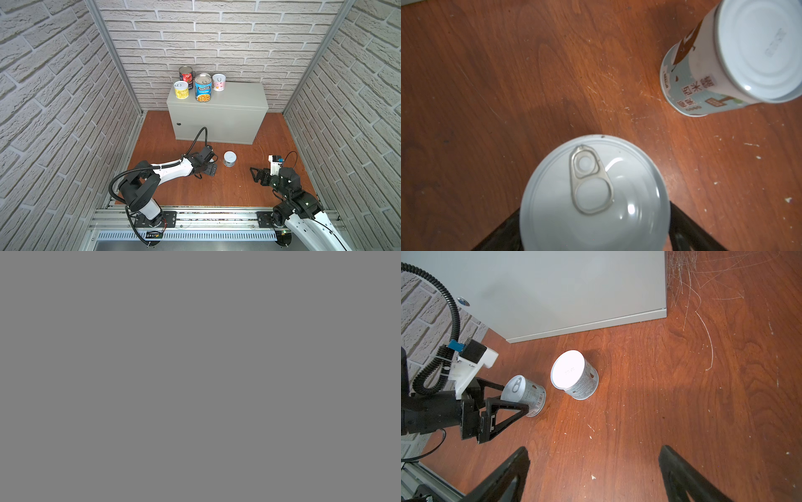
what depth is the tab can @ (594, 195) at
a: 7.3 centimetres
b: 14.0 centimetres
a: 7.3 centimetres
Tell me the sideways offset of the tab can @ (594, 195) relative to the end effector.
left: 0.1 centimetres
